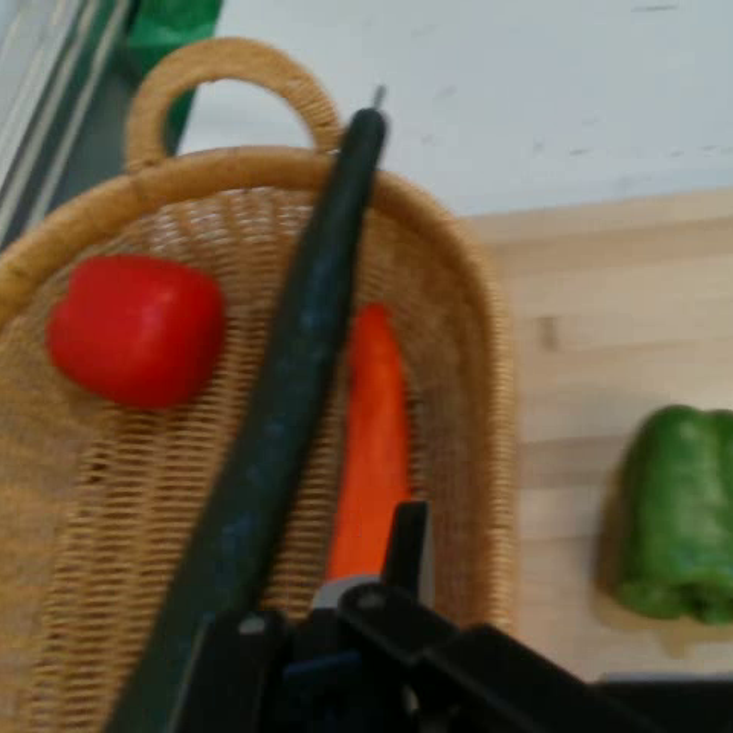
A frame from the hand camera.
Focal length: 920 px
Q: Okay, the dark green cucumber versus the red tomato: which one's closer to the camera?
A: The dark green cucumber.
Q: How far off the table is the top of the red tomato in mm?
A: 93 mm.
